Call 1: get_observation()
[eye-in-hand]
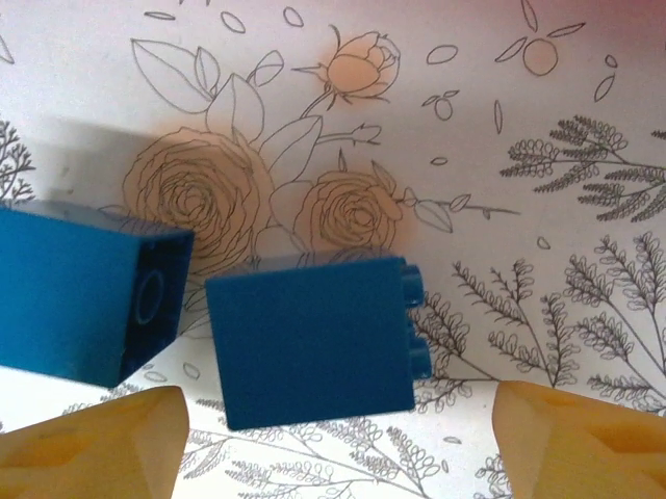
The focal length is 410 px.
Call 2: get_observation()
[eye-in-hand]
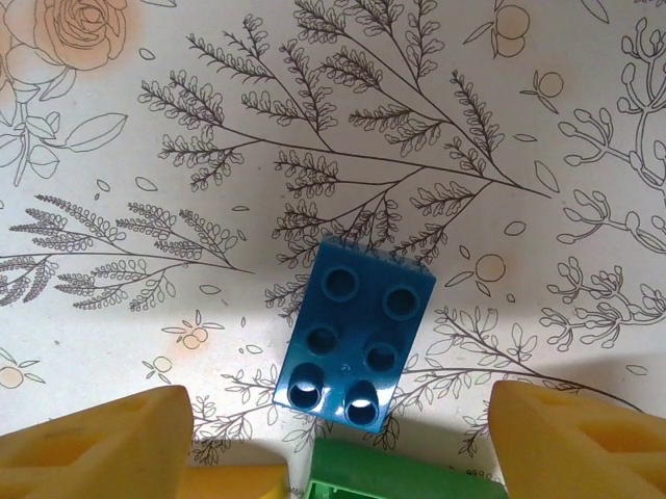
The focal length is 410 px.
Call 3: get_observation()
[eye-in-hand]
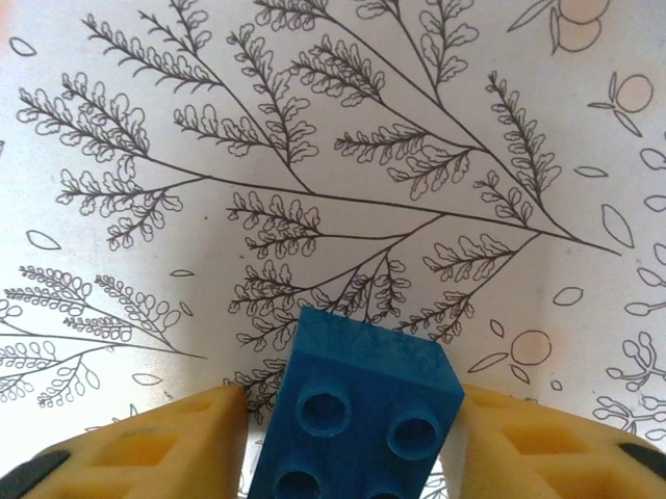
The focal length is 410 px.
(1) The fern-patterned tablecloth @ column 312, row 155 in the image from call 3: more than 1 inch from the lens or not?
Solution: yes
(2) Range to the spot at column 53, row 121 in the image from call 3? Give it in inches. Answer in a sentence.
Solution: The depth at the spot at column 53, row 121 in the image from call 3 is 3.1 inches.
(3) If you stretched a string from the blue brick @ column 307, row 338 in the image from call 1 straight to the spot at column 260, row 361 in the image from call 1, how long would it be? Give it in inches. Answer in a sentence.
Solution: From the blue brick @ column 307, row 338 in the image from call 1 to the spot at column 260, row 361 in the image from call 1 it is 0.4 inches.
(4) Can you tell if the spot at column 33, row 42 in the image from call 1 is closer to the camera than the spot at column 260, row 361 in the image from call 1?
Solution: no
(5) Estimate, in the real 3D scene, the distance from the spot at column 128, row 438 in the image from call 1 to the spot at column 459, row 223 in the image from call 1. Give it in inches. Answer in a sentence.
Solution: The distance of the spot at column 128, row 438 in the image from call 1 from the spot at column 459, row 223 in the image from call 1 is about 3.5 inches.
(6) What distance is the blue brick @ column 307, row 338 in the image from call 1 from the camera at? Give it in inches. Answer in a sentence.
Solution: The distance between the lens and the blue brick @ column 307, row 338 in the image from call 1 is 3.1 inches.
